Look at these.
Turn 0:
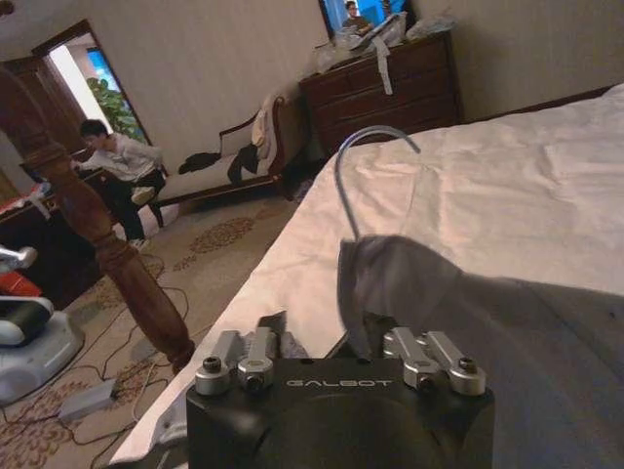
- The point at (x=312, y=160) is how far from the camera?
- 3.91 m.
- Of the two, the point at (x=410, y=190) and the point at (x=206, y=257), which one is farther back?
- The point at (x=206, y=257).
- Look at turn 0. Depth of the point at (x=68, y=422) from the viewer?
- 1.80 m.
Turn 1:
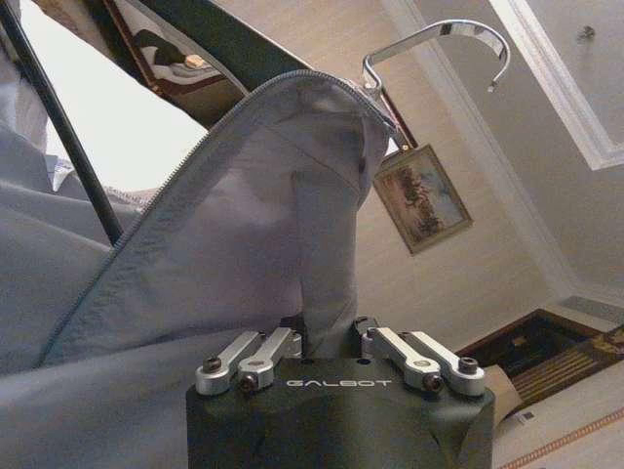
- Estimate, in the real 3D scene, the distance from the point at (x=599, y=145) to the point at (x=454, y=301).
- 1.69 m.
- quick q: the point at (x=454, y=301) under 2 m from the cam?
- Nope.
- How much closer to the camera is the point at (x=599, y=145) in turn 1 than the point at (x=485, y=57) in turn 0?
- 0.66 m.
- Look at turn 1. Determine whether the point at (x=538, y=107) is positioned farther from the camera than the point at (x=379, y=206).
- Nope.
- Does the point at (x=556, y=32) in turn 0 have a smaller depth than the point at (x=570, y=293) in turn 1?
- Yep.
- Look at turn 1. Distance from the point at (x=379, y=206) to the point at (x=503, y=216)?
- 1.12 m.
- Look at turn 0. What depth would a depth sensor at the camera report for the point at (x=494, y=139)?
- 1.32 m.
